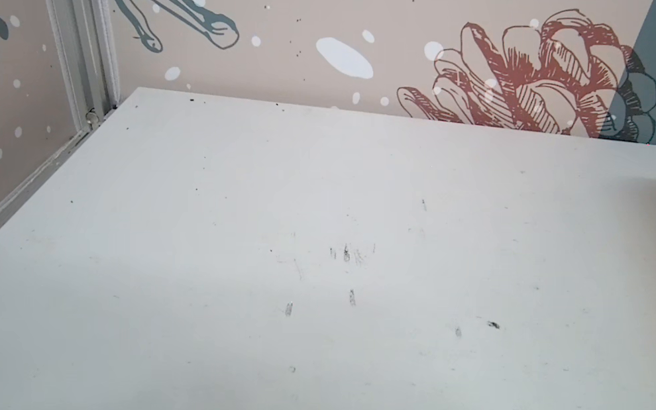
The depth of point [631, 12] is 44cm.
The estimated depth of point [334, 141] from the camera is 43cm.
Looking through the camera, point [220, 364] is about 23cm away.
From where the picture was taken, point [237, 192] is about 34cm away.
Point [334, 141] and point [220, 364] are 25cm apart.
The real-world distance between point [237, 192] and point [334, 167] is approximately 9cm.
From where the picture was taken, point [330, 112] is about 47cm away.
